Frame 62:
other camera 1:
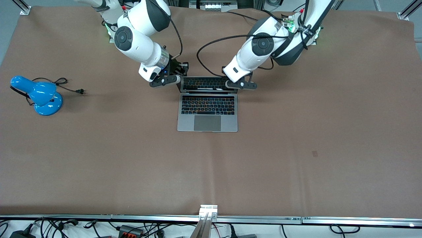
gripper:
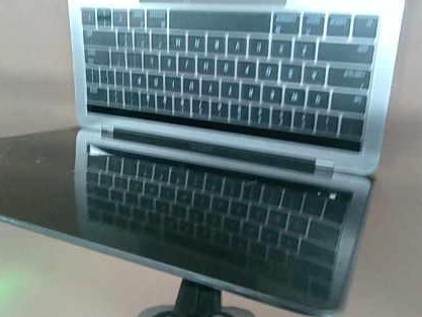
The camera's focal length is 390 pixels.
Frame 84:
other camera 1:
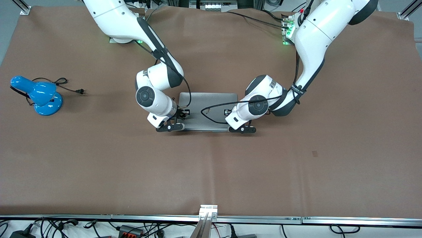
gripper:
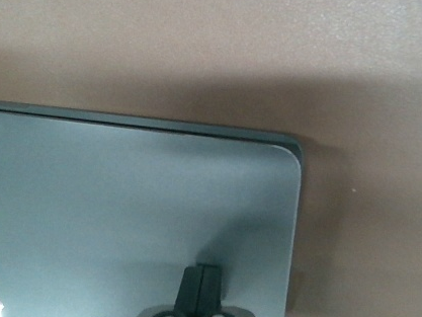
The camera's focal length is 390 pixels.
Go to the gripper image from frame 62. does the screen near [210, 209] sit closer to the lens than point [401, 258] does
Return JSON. {"result": true}
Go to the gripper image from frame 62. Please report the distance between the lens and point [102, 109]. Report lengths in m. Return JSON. {"result_m": 0.406}
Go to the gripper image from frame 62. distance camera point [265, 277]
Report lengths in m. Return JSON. {"result_m": 0.137}
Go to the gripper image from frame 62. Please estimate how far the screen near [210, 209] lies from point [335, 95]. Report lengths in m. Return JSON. {"result_m": 0.151}
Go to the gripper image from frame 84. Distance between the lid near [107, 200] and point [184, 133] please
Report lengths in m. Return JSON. {"result_m": 0.048}
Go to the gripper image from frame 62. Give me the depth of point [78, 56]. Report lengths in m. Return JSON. {"result_m": 0.400}
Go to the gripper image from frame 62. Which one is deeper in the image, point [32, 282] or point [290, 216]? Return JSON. {"result": "point [32, 282]"}
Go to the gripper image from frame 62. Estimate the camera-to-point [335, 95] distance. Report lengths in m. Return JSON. {"result_m": 0.296}
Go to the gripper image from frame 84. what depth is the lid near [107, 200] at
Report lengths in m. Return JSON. {"result_m": 0.177}
